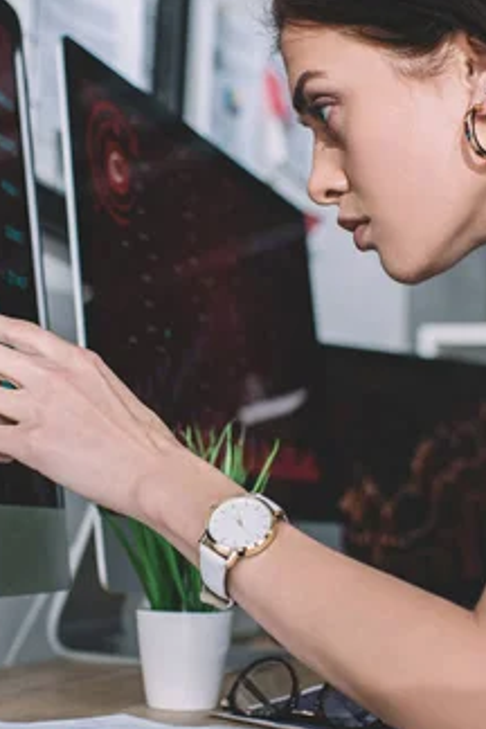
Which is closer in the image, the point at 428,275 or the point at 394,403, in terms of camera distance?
the point at 428,275

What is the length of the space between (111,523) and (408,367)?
2.21ft

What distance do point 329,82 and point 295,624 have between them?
0.43m

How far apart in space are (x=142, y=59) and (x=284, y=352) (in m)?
0.49

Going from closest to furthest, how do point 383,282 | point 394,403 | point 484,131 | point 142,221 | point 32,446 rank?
point 32,446 < point 484,131 < point 142,221 < point 394,403 < point 383,282

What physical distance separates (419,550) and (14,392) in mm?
815

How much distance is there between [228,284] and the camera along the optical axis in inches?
50.2

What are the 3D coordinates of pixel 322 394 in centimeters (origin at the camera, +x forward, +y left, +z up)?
(144, -9, -3)

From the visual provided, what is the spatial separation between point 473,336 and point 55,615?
1.23 meters

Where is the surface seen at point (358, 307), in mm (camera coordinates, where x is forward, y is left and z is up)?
(2486, -224, 111)

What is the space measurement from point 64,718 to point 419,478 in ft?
2.64

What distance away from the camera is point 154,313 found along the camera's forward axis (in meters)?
1.09

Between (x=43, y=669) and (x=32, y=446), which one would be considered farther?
(x=43, y=669)

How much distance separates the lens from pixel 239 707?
2.82 ft

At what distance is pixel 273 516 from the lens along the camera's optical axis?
2.30 feet

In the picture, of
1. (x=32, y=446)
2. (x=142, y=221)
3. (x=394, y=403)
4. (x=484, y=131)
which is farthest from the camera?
(x=394, y=403)

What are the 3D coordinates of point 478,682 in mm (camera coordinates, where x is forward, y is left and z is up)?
(623, -114, -154)

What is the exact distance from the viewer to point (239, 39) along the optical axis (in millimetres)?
1947

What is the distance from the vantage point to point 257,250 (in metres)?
1.36

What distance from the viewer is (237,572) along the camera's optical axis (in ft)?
2.28

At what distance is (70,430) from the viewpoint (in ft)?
2.54

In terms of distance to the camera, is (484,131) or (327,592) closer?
(327,592)

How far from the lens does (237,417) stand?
1218mm
